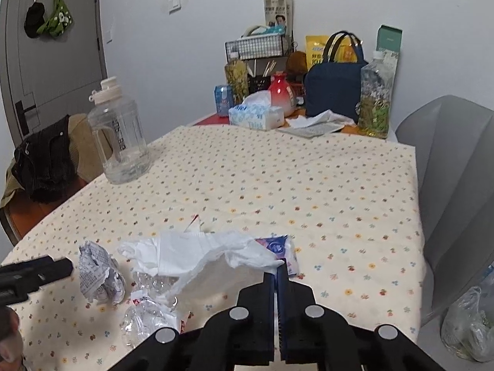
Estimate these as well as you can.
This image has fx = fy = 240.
> Estimate the physical length of the tissue box near [262, 117] from the picture.
1) 83 mm
2) 159 mm
3) 305 mm
2
